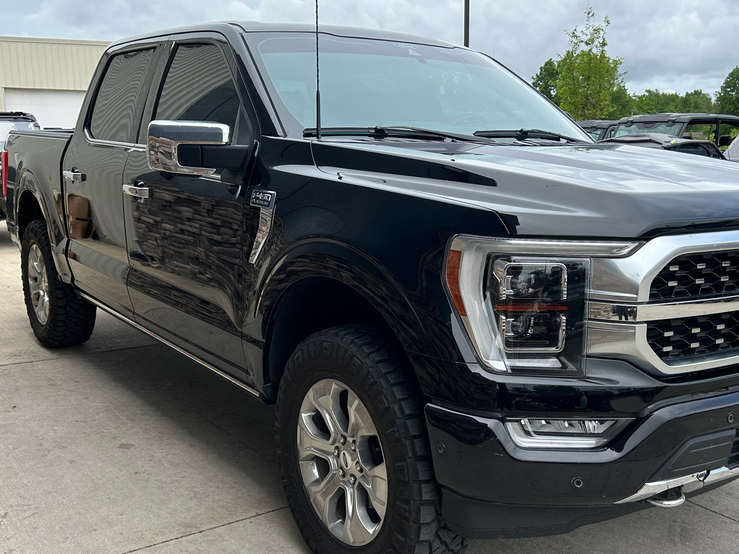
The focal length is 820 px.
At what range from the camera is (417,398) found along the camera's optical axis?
2.37m

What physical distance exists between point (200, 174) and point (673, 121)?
13819 mm

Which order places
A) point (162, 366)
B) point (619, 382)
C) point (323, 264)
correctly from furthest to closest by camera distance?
point (162, 366)
point (323, 264)
point (619, 382)

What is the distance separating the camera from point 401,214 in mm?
2388

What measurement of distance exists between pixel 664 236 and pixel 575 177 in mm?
369

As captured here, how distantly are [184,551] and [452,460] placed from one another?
51.2 inches

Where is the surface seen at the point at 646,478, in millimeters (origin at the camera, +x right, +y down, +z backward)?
(749, 544, -2154)

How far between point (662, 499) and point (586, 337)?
0.56m

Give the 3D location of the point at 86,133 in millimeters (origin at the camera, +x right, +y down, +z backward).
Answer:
(-1615, -816, -4797)

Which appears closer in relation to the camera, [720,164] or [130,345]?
[720,164]

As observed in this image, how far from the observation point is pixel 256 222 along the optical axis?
9.97 ft

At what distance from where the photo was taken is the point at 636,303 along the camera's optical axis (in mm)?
2110

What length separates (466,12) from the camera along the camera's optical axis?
15.3m

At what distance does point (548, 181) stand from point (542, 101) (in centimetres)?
191

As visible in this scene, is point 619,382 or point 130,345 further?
point 130,345

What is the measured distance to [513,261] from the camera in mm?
2161

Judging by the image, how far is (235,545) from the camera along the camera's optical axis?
3.03 metres

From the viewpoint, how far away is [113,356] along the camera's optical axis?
224 inches

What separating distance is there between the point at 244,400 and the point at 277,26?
2.16 meters

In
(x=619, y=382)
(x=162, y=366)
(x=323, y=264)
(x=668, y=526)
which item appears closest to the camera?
(x=619, y=382)

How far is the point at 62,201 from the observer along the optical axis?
500cm

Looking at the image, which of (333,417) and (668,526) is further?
(668,526)

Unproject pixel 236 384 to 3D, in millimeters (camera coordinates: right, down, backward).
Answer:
(-556, 451, -3429)
